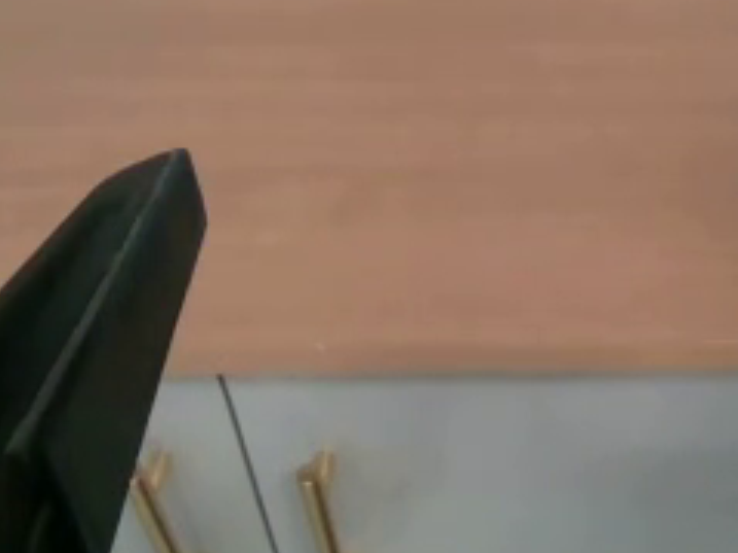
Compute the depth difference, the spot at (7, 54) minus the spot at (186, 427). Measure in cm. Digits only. 14.5
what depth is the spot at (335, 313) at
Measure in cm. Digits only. 42.3
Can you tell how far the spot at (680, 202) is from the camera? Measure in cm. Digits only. 45.6
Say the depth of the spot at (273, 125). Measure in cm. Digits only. 53.1
